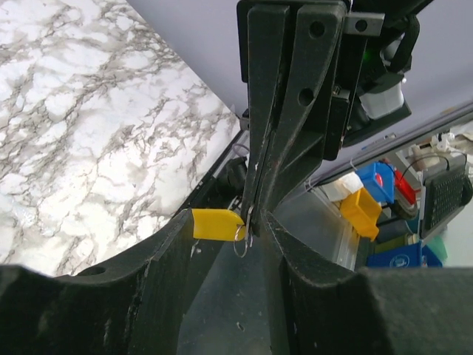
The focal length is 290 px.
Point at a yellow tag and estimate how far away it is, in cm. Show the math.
Pixel: (214, 225)
Endpoints: (216, 240), (217, 209)
Apparent span = √((217 − 216)² + (240 − 209)²) = 31 px
Physical span ≈ 1.8 cm
Depth = focal length × physical span ÷ apparent span = 290 × 1.8 ÷ 31 = 16.8 cm
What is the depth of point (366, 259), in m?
2.537
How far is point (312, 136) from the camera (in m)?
0.190
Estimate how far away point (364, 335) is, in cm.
3.3
